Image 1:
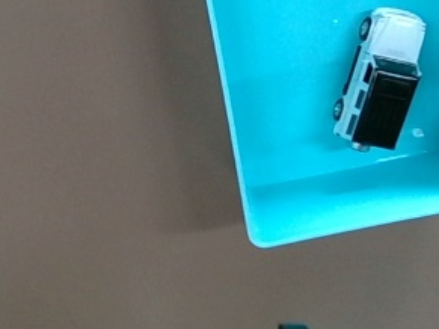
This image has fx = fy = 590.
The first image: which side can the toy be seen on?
right
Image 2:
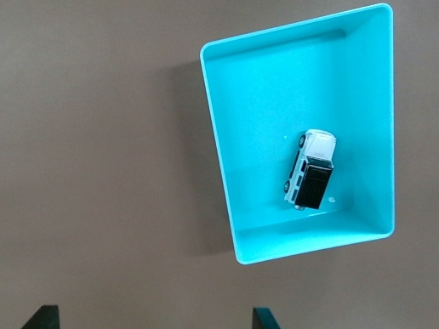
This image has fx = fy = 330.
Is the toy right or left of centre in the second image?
right
